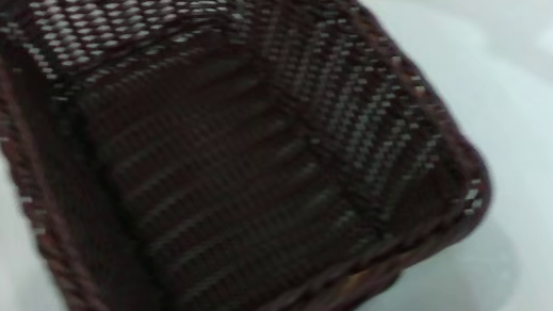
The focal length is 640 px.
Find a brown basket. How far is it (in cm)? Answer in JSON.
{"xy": [236, 163], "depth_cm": 40.8}
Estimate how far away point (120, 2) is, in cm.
43.1
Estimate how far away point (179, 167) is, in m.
0.406
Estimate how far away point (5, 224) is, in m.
0.400
